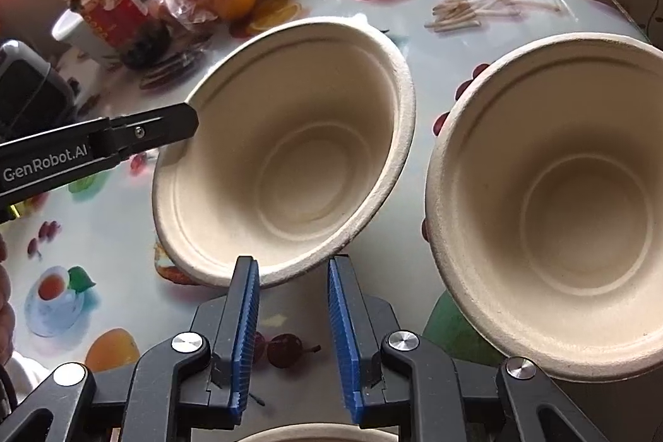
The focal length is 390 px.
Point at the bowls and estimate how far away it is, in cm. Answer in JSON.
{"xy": [289, 148], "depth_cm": 21.1}
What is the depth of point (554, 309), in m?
0.12
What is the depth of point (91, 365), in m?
0.23
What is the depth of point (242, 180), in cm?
20.7
